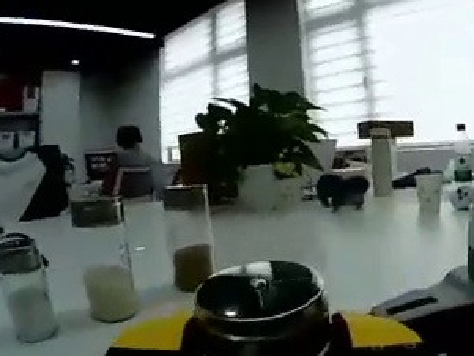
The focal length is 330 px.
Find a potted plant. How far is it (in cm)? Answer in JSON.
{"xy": [260, 137], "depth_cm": 94.3}
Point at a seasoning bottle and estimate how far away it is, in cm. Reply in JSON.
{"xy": [186, 203], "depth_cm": 35.7}
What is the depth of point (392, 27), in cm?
221.1
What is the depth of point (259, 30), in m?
3.017
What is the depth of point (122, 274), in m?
0.283
